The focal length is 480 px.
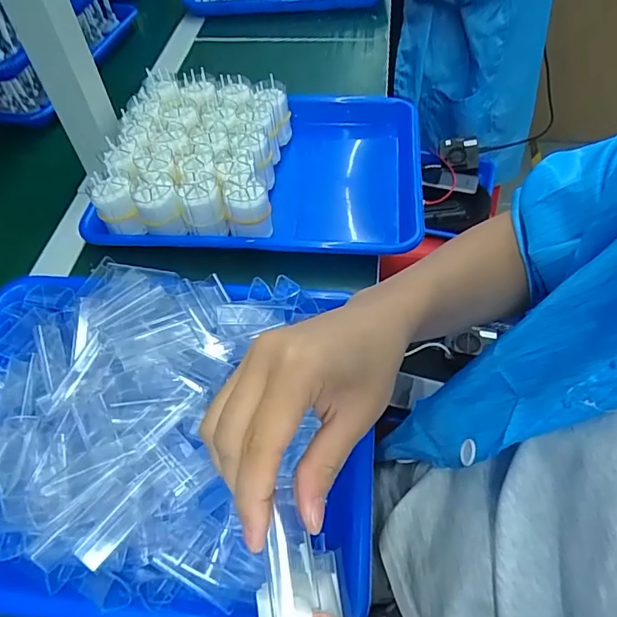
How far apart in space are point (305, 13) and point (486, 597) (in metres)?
0.791

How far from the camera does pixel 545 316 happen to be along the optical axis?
0.980 ft

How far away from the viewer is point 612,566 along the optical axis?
0.779ft

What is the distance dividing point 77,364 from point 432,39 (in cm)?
95.0

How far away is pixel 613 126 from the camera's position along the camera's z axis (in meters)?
1.390

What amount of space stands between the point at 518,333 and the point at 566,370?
38 mm

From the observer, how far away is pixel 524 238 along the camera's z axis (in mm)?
343

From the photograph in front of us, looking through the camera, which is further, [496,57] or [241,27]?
[496,57]

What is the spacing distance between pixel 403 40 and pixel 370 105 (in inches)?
22.55

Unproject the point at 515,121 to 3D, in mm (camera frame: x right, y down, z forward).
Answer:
(491, -443, 1147)

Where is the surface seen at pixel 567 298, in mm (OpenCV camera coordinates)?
(151, -6, 283)

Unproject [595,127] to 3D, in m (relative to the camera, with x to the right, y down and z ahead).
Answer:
(0.824, -0.519, 1.386)

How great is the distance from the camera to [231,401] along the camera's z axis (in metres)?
0.220

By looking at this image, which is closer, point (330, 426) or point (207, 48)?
point (330, 426)

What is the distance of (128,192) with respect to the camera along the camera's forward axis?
0.448m

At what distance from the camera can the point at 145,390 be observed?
0.340m

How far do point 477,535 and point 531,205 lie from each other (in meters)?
0.247

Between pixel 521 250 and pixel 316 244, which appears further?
pixel 316 244

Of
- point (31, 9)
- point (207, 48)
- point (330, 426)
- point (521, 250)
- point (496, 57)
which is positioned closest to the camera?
point (330, 426)

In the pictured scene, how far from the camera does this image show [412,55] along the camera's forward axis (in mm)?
1015

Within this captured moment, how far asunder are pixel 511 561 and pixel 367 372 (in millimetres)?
192

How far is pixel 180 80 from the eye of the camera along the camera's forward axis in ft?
1.799

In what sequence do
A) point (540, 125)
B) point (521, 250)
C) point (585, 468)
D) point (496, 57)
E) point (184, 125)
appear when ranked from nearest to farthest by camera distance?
point (585, 468) < point (521, 250) < point (184, 125) < point (496, 57) < point (540, 125)
